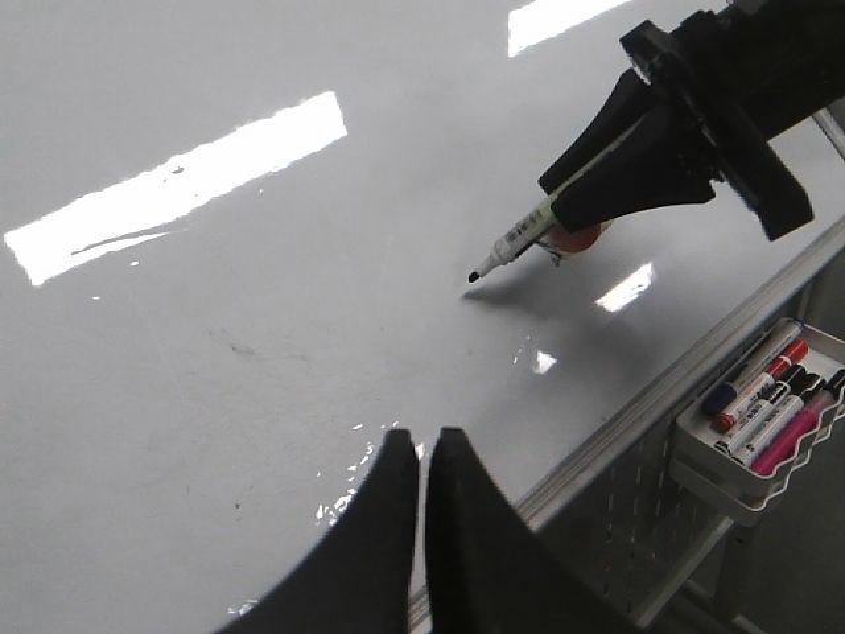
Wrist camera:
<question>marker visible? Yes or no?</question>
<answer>yes</answer>
